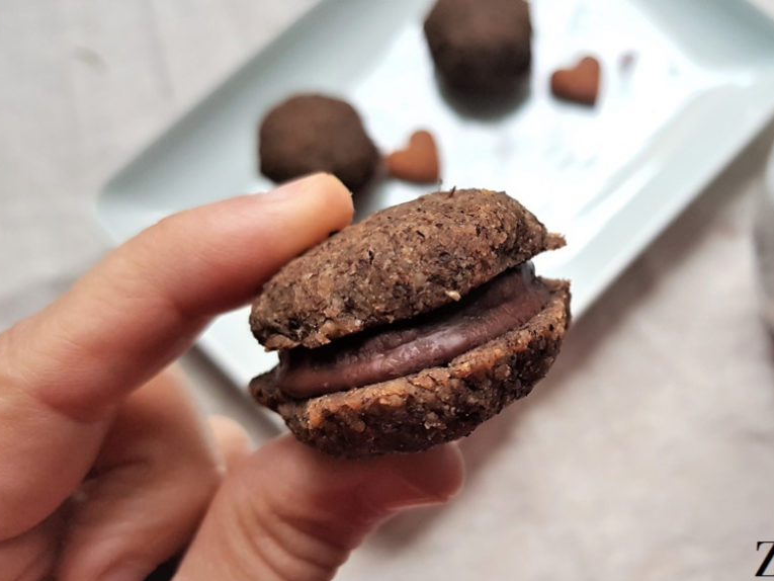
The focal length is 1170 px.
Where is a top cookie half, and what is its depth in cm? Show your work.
Location: (396, 264)
Endpoints: (250, 321), (533, 215)
Span in the image = √((533 - 250)² + (321 - 215)²) = 302 px
Real span ≈ 4.0 cm
Depth = focal length · real span / span in the image = 1170 · 4.0 / 302 = 15.5 cm
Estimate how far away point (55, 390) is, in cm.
18.5
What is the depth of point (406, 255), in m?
0.154
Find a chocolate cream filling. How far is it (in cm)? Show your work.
Location: (415, 339)
Endpoints: (280, 387), (547, 289)
Span in the image = √((547 - 280)² + (387 - 289)²) = 284 px
Real span ≈ 3.8 cm
Depth = focal length · real span / span in the image = 1170 · 3.8 / 284 = 15.7 cm
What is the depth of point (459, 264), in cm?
15.4
